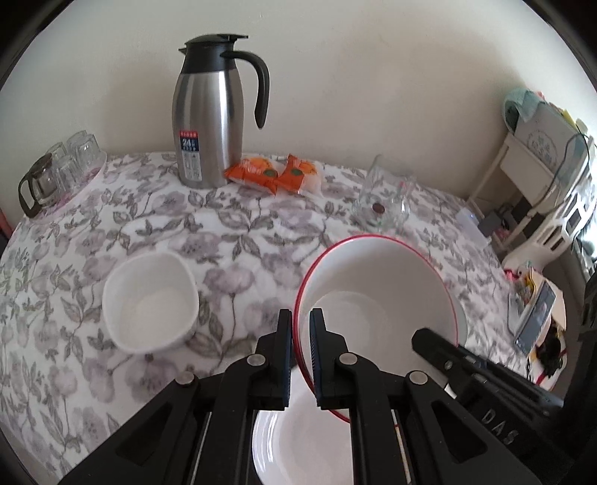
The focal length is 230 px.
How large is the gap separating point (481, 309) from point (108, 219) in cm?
70.5

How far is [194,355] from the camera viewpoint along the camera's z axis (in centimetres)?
22.1

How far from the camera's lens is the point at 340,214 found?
0.389 metres

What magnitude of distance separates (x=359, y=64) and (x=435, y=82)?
0.619 ft

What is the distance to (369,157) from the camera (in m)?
0.511

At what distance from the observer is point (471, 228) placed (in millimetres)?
445

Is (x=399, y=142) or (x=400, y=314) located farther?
(x=399, y=142)

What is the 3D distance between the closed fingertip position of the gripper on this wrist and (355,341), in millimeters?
57

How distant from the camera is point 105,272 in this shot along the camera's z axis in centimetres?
24.6

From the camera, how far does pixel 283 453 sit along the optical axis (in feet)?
0.528

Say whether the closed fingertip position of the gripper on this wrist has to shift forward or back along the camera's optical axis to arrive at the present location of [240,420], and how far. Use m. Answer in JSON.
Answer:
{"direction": "back", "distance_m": 0.080}

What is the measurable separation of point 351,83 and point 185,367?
1.840 feet

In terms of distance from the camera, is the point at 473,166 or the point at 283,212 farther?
the point at 473,166

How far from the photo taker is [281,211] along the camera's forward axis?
0.356 meters

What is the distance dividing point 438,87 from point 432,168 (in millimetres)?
235

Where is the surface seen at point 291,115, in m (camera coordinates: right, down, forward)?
(-0.012, -0.305, 0.427)

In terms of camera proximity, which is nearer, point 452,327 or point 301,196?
point 452,327

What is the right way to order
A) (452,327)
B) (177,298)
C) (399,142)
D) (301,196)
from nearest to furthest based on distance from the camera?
(452,327) < (177,298) < (301,196) < (399,142)

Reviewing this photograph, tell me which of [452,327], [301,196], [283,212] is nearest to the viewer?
[452,327]

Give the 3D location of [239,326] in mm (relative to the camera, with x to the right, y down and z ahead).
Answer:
(-67, 81, 252)

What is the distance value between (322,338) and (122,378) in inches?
10.01

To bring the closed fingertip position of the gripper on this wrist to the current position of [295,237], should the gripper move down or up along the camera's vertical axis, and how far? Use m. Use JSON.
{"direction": "up", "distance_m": 0.064}

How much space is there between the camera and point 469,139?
0.439 m

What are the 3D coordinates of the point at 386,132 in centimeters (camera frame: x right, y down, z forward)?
(21.0, -29.5, 45.7)

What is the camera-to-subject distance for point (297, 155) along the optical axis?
1.654ft

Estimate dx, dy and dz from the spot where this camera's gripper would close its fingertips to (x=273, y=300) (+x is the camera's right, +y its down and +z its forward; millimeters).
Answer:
(-29, 20, 149)

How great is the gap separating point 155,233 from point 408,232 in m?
0.438
